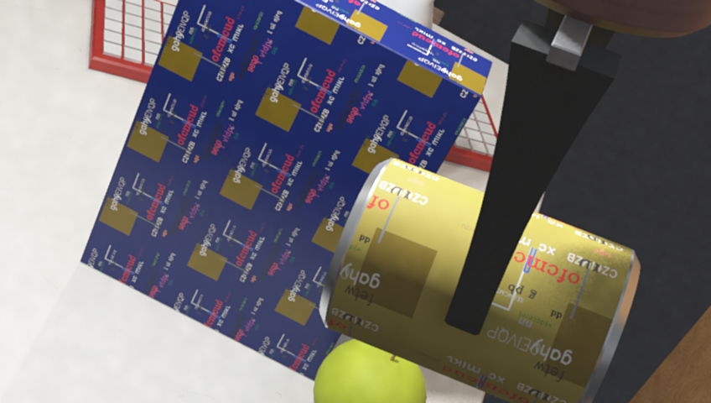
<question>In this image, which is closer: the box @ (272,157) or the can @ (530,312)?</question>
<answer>the can</answer>
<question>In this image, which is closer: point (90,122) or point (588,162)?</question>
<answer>point (90,122)</answer>
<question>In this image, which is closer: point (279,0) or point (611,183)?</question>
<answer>point (279,0)</answer>
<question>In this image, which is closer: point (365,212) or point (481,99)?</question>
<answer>point (365,212)</answer>
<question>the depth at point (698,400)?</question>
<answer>1.359 metres</answer>
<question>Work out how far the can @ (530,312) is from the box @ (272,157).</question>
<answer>0.368 metres</answer>
